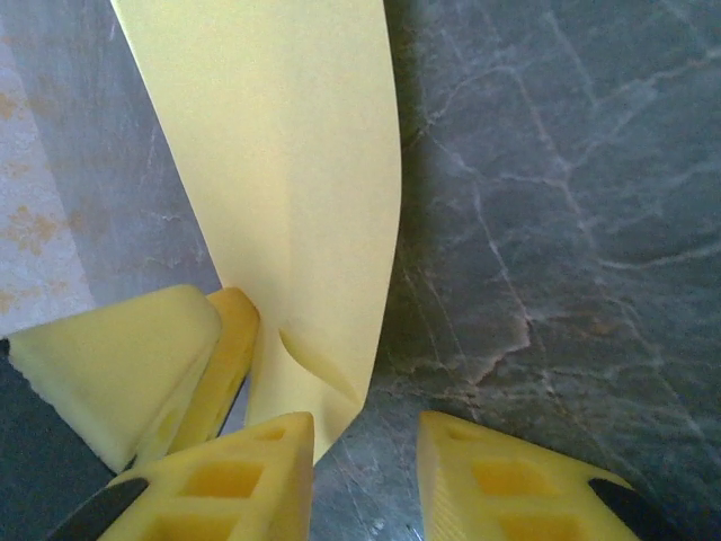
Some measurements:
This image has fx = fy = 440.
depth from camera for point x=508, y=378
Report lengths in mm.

About 75 millimetres

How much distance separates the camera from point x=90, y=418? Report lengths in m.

About 0.085 metres

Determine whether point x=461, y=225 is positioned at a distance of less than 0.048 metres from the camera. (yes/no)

No

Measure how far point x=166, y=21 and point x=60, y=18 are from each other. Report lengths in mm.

About 186 millimetres

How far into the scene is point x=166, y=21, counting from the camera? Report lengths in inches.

About 4.8 inches

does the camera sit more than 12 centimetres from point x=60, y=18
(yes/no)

Yes

